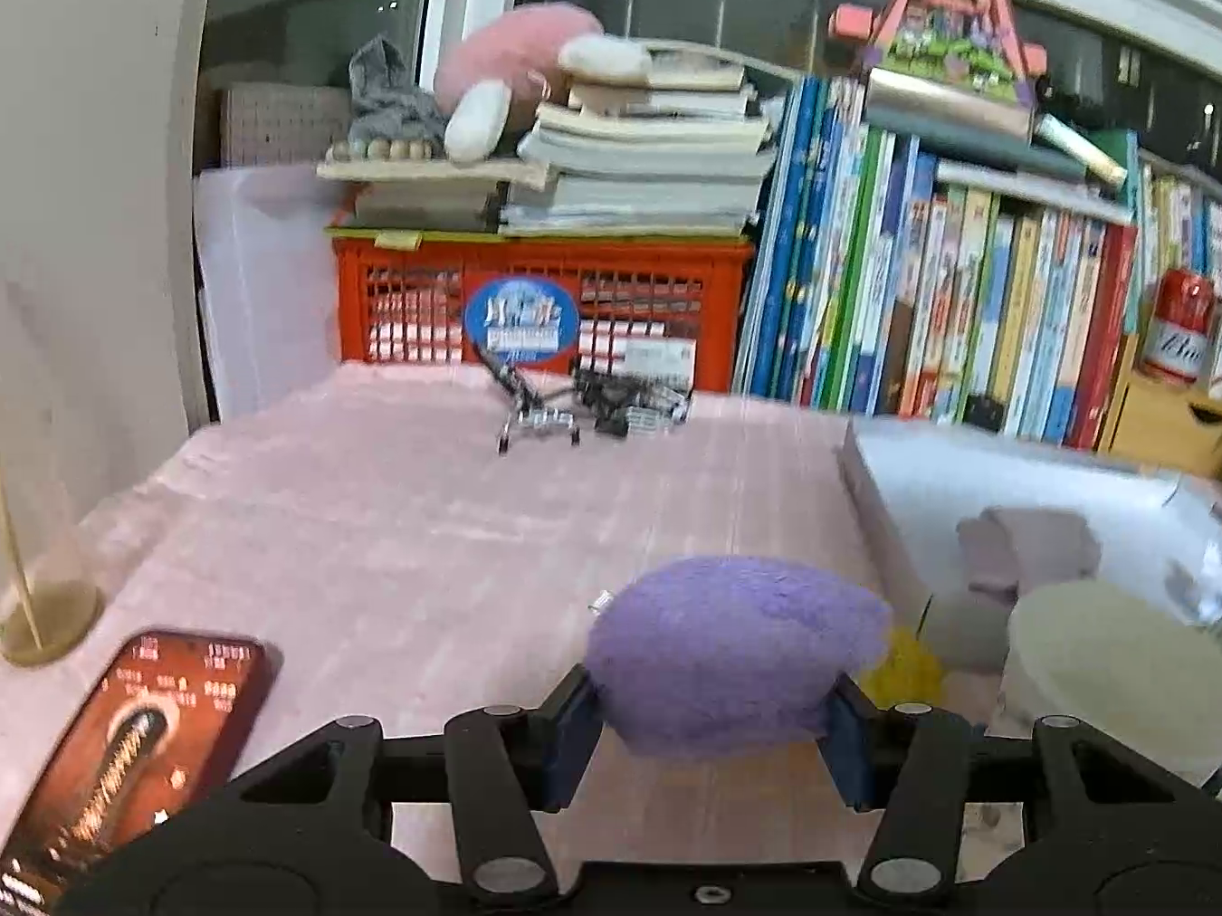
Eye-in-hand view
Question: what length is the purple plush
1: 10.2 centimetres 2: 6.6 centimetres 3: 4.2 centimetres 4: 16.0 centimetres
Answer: 2

